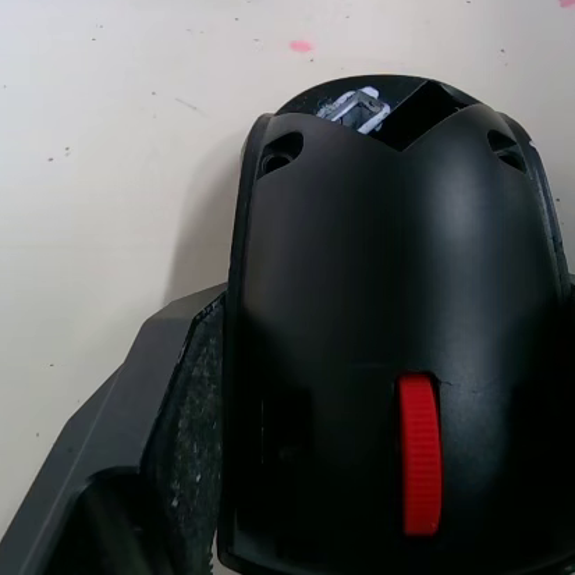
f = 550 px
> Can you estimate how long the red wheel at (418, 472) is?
2.0 cm
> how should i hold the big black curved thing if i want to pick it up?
by its sides, gently but firmly
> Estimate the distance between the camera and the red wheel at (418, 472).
6.7 cm
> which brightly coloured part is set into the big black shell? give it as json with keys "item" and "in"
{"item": "red wheel", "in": "black shell"}
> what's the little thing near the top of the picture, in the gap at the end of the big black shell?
a small silvery bracket-like piece
